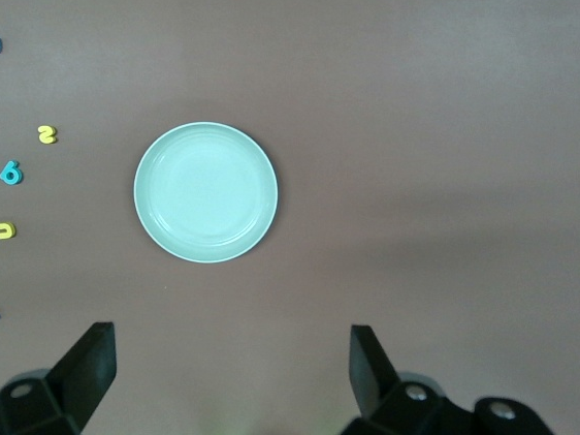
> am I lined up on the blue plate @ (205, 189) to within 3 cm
no
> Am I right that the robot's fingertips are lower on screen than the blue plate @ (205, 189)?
yes
